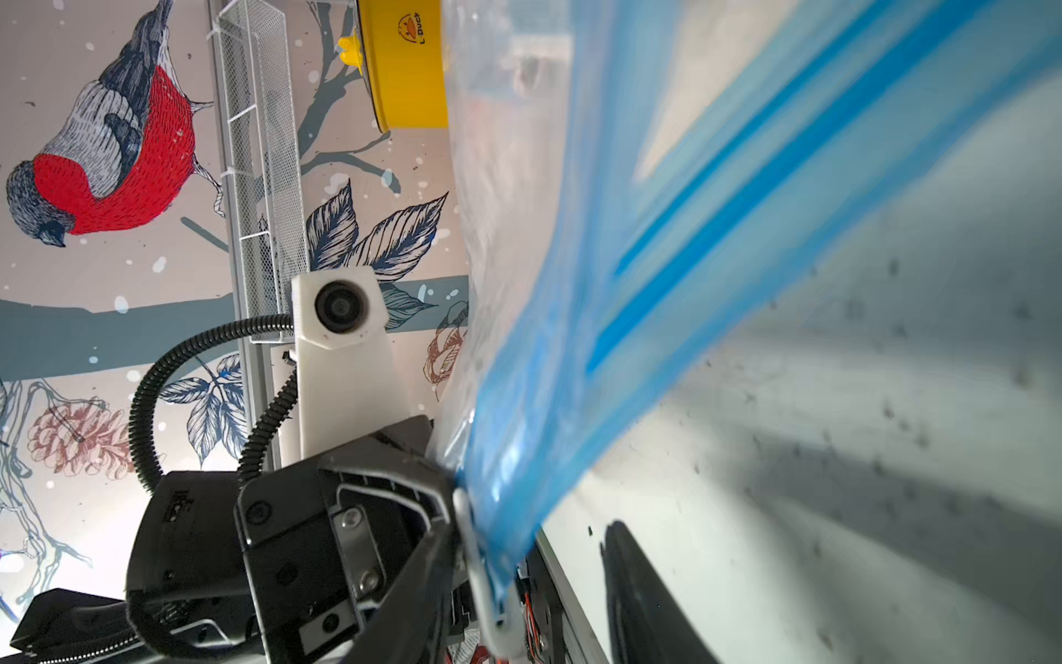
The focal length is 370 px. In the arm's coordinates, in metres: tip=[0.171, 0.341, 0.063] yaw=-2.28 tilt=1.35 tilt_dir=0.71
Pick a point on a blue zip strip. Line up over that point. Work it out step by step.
Blue zip strip: at (912, 53)
Going straight down, the gripper lands at: (713, 505)
Offset right in the picture ≈ 0.029 m
Offset up in the picture ≈ 0.095 m
Picture right, in the arm's axes = (cos(yaw), sin(yaw)) = (cos(-2.28), sin(-2.28)) = (-0.651, -0.759)
Picture up, in the arm's axes = (-sin(yaw), cos(yaw)) = (0.759, -0.651)
Move = offset right * picture right + offset up * picture up = 0.029 * (-0.651, -0.759) + 0.095 * (0.759, -0.651) = (0.053, -0.084) m
New position = tip + move = (0.171, 0.341) + (0.053, -0.084) = (0.224, 0.257) m
Distance to move = sqrt(0.053^2 + (-0.084)^2) = 0.099 m
Lined up before moving (within 0.02 m)? 0.099 >= 0.02, so no
